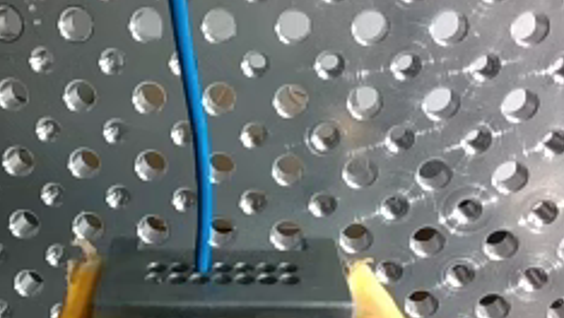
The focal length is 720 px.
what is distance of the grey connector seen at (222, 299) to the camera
11.4 centimeters from the camera.

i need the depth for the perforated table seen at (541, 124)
20.3 centimeters.

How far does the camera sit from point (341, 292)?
I'd estimate 11.7 centimeters.

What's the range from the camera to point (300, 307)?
Its depth is about 11.4 centimeters.

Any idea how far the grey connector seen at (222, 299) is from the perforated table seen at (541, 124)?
approx 12.3 centimeters

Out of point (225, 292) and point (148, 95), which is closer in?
Point (225, 292) is closer.

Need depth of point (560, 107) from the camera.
It's roughly 20.2 centimeters from the lens.

